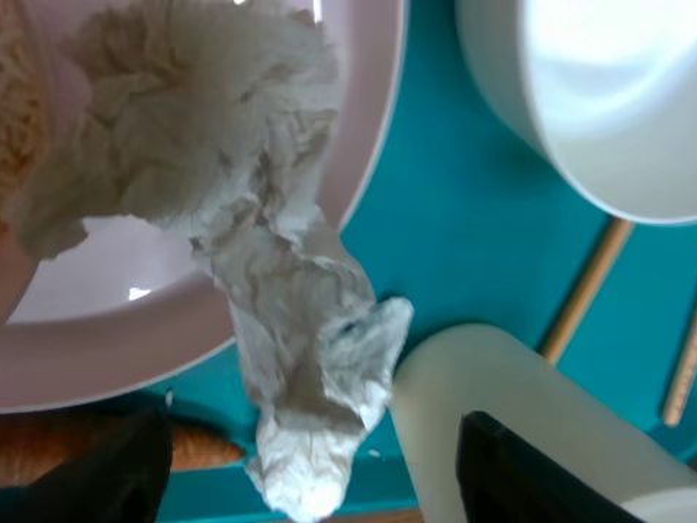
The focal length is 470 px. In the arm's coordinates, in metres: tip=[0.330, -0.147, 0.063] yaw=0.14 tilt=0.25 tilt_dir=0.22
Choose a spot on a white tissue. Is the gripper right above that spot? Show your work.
White tissue: pixel (190, 153)
Going straight down, the gripper lands at: (263, 283)
Offset right in the picture: about -0.018 m
Offset up in the picture: about 0.054 m
Picture right, in the arm's axes = (cos(yaw), sin(yaw)) = (cos(0.14), sin(0.14)) = (0.990, 0.140)
Picture up, in the arm's axes = (-sin(yaw), cos(yaw)) = (-0.140, 0.990)
Move = offset right * picture right + offset up * picture up = -0.018 * (0.990, 0.140) + 0.054 * (-0.140, 0.990) = (-0.025, 0.051) m
Goal = tip + move = (0.330, -0.147) + (-0.025, 0.051) = (0.305, -0.096) m
Distance to move = sqrt((-0.025)^2 + 0.051^2) = 0.057 m
Lined up (within 0.02 m)? 0.057 >= 0.02, so no
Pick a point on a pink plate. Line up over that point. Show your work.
Pink plate: pixel (87, 346)
Going straight down, the gripper lands at: (263, 283)
Offset right in the picture: about -0.053 m
Offset up in the picture: about -0.009 m
Picture right, in the arm's axes = (cos(yaw), sin(yaw)) = (cos(0.14), sin(0.14)) = (0.990, 0.140)
Picture up, in the arm's axes = (-sin(yaw), cos(yaw)) = (-0.140, 0.990)
Move = offset right * picture right + offset up * picture up = -0.053 * (0.990, 0.140) + (-0.009) * (-0.140, 0.990) = (-0.051, -0.016) m
Goal = tip + move = (0.330, -0.147) + (-0.051, -0.016) = (0.279, -0.163) m
Distance to move = sqrt((-0.051)^2 + (-0.016)^2) = 0.053 m
Lined up before the move (within 0.02 m)? 0.053 >= 0.02, so no
